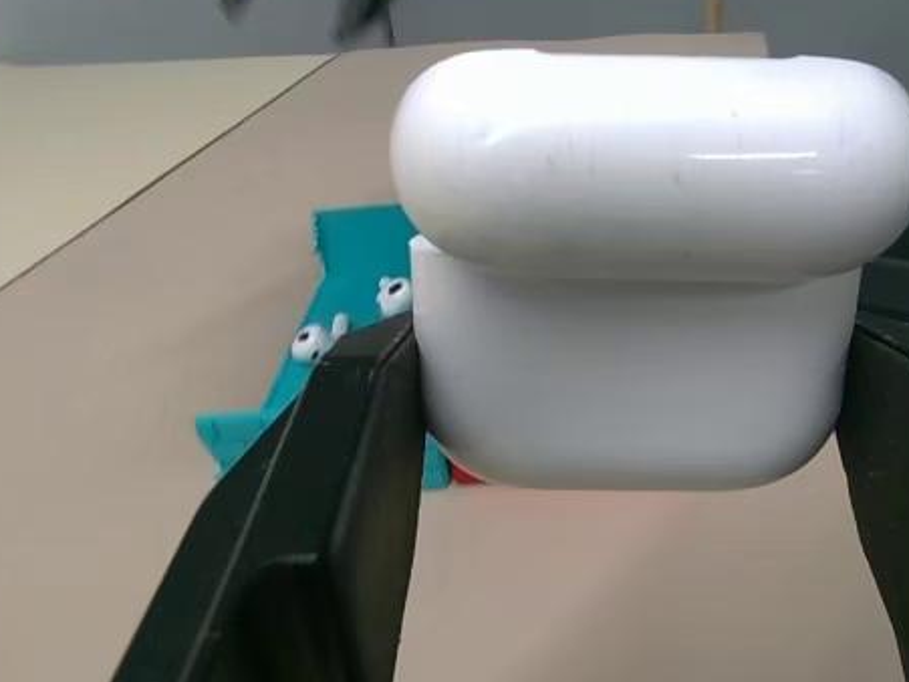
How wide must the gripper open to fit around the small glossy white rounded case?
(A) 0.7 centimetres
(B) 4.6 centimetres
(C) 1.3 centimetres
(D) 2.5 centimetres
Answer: B
